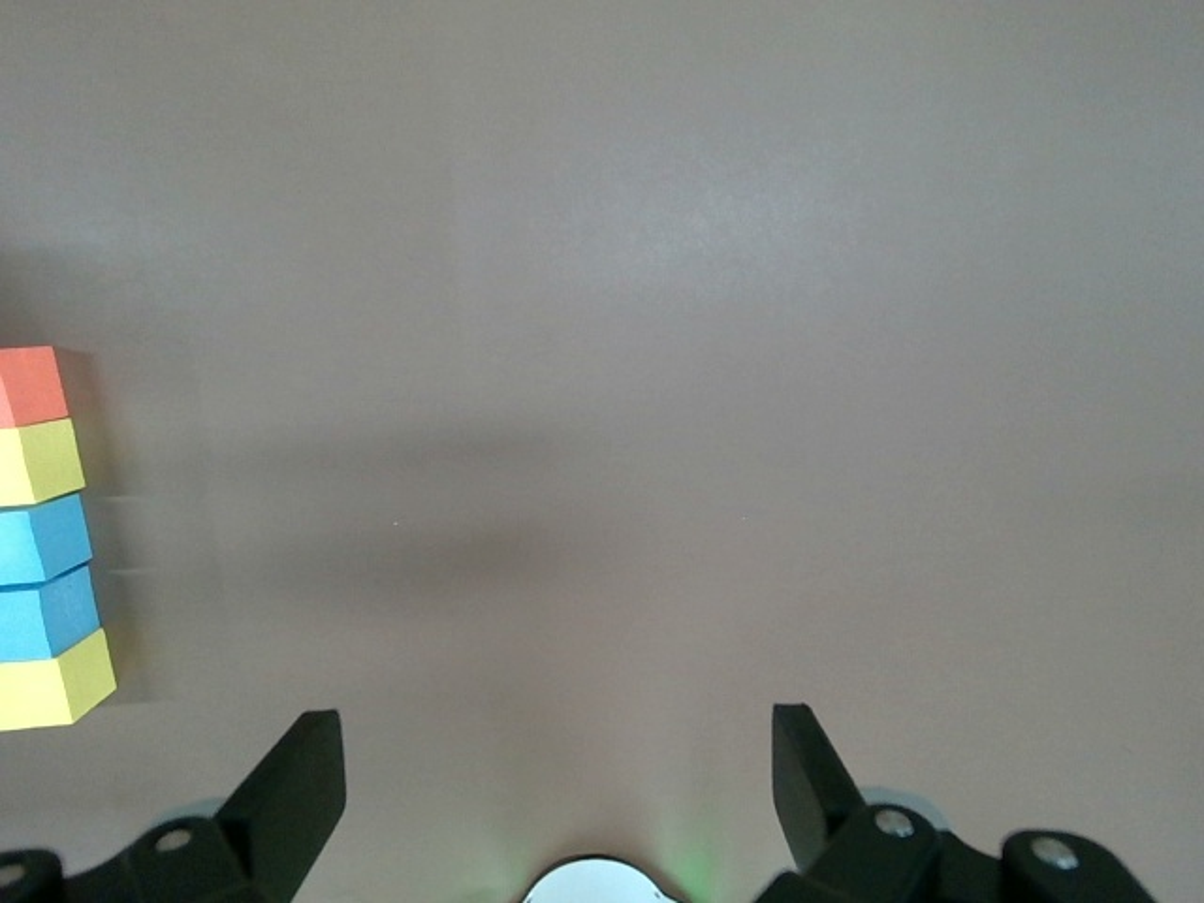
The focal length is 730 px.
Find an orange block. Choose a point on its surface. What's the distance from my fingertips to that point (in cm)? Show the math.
Where the fingertips would meet: at (558, 719), depth: about 16.4 cm
Orange block: at (31, 384), depth: about 57.2 cm
Forward = object depth - fingertip depth = 57.2 - 16.4 = 40.8 cm
Right of the fingertips: about -44.6 cm
Down from the fingertips: about -11.5 cm
Distance = sqrt(forward^2 + right^2 + down^2) = sqrt(40.8^2 + (-44.6)^2 + (-11.5)^2) = 61.5 cm
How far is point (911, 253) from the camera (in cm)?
60.4
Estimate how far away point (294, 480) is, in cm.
63.0
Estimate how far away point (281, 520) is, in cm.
63.7
